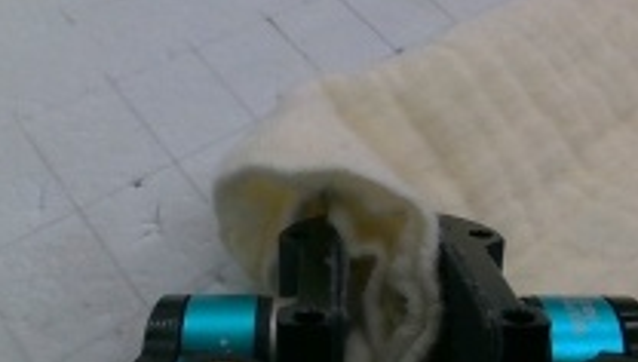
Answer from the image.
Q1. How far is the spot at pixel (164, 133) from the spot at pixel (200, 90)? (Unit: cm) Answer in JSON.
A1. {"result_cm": 1.4}

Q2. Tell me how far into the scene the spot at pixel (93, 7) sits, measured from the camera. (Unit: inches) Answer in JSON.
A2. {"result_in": 6.0}

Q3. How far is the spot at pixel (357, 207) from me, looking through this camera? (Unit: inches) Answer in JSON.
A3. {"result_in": 3.8}

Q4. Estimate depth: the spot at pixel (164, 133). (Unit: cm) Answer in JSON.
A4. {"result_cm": 13.4}

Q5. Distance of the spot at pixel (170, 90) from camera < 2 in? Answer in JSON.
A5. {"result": false}

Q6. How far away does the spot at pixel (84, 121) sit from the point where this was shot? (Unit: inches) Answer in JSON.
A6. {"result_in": 5.3}

